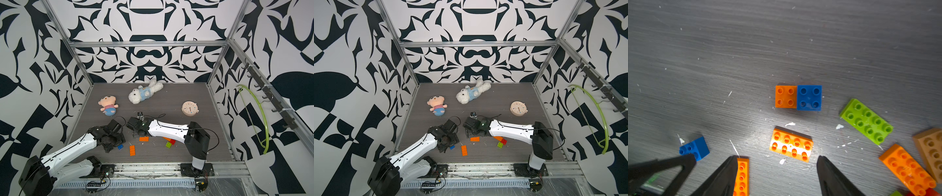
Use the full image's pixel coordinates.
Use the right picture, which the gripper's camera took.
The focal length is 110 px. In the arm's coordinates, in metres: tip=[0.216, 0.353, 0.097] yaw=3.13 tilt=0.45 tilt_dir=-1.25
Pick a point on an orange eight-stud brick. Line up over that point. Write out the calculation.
Orange eight-stud brick: at (791, 145)
Spot straight below the gripper: (789, 131)
Offset right in the image ≈ 0.003 m
Offset up in the image ≈ -0.019 m
Image right, in the arm's axes = (cos(yaw), sin(yaw)) = (cos(3.13), sin(3.13)) = (-1.000, 0.012)
Image up, in the arm's axes = (-sin(yaw), cos(yaw)) = (-0.012, -1.000)
Move = offset right * image right + offset up * image up = 0.003 * (-1.000, 0.012) + (-0.019) * (-0.012, -1.000) = (-0.003, 0.019) m
Target = tip + move = (0.216, 0.353) + (-0.003, 0.019) = (0.213, 0.372) m
Distance to move = sqrt((-0.003)^2 + 0.019^2) = 0.019 m
Lined up to begin with (within 0.02 m)? 0.019 < 0.02, so yes
